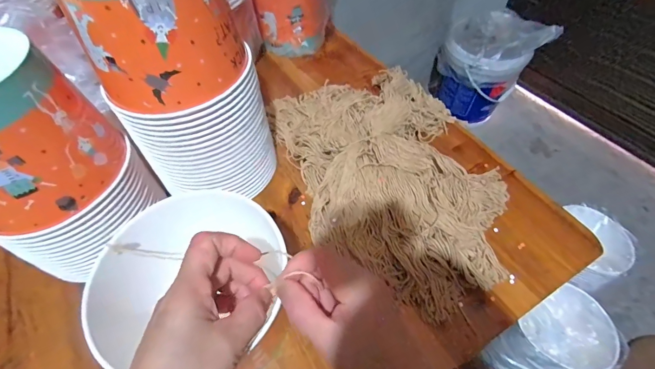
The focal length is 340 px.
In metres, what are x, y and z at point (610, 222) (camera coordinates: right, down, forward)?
(0.612, 0.082, 0.735)

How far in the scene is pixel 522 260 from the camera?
413mm

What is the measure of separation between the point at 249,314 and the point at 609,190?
1389 millimetres

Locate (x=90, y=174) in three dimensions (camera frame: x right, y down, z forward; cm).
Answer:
(-24.1, -1.0, 34.5)

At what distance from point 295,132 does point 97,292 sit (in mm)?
344

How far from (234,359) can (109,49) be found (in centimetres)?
27.1

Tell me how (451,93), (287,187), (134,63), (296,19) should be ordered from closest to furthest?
(134,63)
(287,187)
(296,19)
(451,93)

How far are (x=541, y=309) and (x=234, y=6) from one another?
759 mm

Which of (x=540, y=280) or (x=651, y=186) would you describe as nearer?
(x=540, y=280)

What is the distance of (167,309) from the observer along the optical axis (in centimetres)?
20.1

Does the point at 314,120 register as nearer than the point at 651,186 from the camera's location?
Yes

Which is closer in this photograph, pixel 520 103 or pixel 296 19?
pixel 296 19

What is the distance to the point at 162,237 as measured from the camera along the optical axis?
0.340 metres

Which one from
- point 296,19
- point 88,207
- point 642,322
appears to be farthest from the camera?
point 642,322

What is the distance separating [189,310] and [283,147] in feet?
1.173

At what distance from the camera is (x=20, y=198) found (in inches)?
12.18

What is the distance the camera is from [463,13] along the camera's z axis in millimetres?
1289

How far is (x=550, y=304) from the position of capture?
0.644m

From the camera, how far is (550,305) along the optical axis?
2.111 feet

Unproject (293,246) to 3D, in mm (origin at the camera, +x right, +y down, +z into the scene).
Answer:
(-45, 81, 447)

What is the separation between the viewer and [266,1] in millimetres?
622

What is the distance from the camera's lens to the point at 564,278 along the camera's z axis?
39.5 cm

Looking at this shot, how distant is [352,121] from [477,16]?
992 millimetres
